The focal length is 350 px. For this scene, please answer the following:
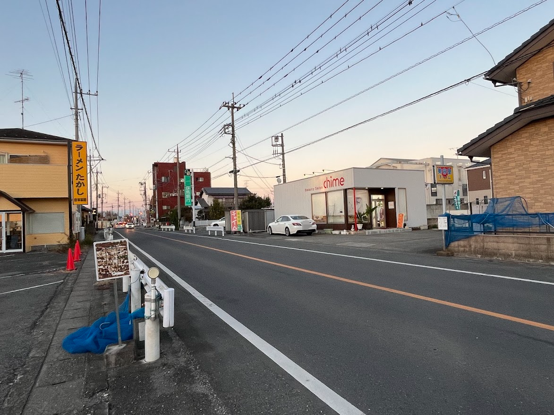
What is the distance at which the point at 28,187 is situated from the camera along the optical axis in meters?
20.2

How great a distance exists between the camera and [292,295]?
680cm

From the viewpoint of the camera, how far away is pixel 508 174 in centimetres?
1365

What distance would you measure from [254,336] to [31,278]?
30.0ft

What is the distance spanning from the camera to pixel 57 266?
13.1 m

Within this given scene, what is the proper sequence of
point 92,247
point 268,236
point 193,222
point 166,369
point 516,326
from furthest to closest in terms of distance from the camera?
point 193,222, point 268,236, point 92,247, point 516,326, point 166,369

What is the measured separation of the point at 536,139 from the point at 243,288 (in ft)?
39.7

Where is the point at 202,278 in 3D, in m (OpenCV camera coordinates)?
(-1.96, 1.85, 9.16)

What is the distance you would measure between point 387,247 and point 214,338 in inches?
460

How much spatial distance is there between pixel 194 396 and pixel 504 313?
4.63 m

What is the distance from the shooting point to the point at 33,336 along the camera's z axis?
205 inches

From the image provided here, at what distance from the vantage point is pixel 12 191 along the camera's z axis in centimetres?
1984

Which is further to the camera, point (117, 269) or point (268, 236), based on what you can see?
point (268, 236)

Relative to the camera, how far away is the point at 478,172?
148 feet

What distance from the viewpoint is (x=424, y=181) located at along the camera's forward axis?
27.3m

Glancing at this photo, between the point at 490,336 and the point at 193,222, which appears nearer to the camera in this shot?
the point at 490,336

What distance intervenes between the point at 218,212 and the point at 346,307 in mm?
52813

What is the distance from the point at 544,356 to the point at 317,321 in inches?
106

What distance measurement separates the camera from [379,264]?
10263 mm

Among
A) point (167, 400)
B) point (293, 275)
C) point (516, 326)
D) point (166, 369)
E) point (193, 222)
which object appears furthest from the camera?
point (193, 222)

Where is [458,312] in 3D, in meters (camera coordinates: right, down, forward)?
(2.79, 1.61, 5.35)

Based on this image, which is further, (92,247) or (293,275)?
(92,247)

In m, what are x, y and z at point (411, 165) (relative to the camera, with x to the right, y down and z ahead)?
(22.88, -7.17, 59.29)
